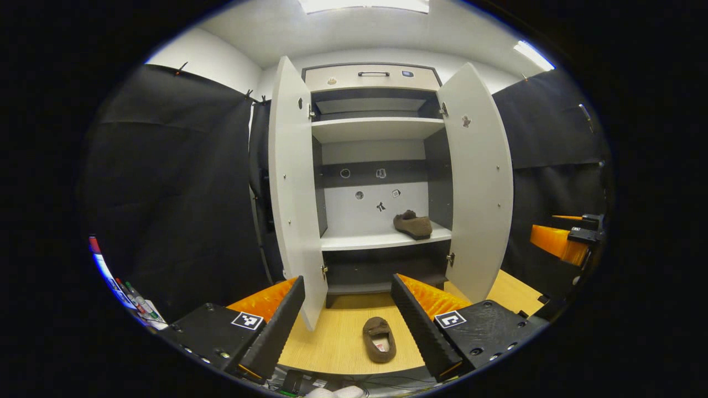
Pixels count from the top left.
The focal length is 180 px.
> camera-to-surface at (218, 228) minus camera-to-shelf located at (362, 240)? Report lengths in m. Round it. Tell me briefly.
The gap is 0.20 meters.
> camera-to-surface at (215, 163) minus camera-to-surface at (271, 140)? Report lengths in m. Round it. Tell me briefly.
The gap is 0.55 meters.
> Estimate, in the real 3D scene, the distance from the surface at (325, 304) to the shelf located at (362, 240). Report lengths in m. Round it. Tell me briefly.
0.37 meters
